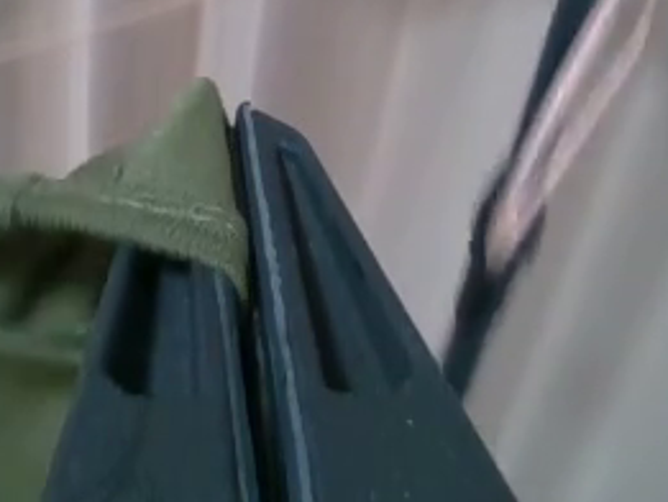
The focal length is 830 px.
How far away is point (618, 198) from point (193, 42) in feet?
1.26

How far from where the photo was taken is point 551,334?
82.2 cm

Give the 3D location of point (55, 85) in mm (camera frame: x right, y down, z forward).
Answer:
(-292, -173, 839)

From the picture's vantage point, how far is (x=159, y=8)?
0.75 meters

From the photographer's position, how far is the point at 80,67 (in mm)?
820

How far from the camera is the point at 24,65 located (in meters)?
0.82

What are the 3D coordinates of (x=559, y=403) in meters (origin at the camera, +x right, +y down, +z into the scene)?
(0.206, 0.142, 0.862)

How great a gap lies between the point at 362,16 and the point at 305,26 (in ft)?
0.17

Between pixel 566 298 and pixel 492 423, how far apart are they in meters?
0.17

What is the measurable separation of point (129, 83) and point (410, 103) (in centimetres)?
28.0

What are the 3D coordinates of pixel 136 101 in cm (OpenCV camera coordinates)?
(-19.9, -15.2, 82.6)

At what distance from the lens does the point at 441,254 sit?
81.3 centimetres

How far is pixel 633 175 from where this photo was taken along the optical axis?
0.72 meters

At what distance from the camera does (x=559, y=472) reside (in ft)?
2.98

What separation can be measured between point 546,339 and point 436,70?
27.5cm

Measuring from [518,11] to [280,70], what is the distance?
8.25 inches

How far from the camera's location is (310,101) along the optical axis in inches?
30.12

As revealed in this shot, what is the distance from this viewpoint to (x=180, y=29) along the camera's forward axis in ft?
2.46
